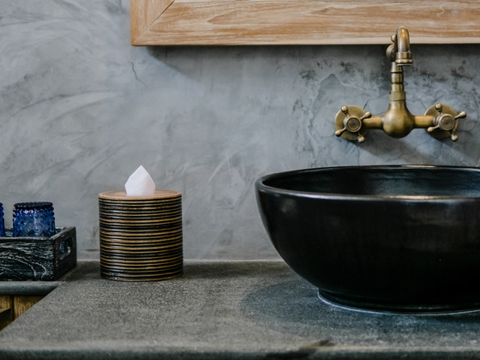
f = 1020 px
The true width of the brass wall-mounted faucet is 0.21m.
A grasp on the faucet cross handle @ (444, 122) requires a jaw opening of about 0.07m.
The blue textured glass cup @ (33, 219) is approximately 0.06m in width.
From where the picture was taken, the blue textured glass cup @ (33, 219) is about 1.55m away.
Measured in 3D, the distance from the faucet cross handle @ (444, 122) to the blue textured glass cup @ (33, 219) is 0.66m.
